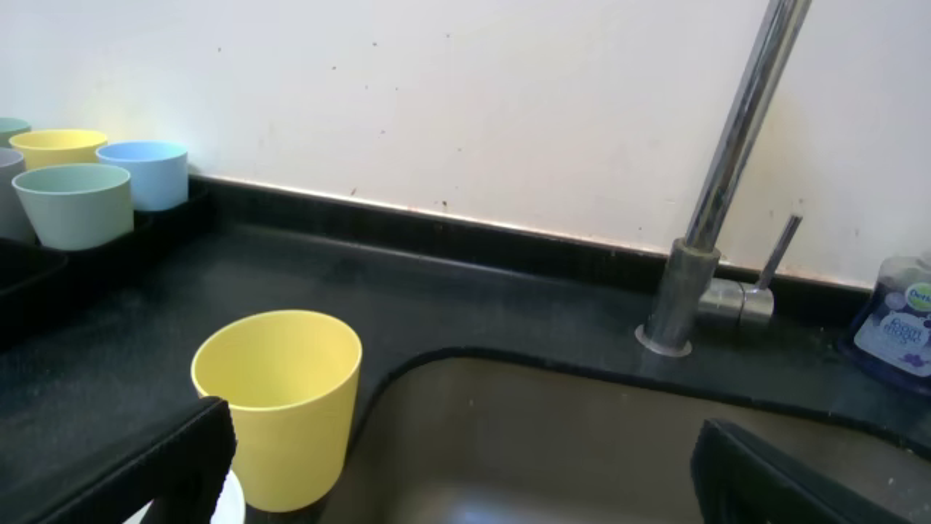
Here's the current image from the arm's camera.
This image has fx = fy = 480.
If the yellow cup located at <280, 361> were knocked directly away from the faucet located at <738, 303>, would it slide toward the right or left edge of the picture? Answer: left
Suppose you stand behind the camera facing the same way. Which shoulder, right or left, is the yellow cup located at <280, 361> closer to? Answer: left
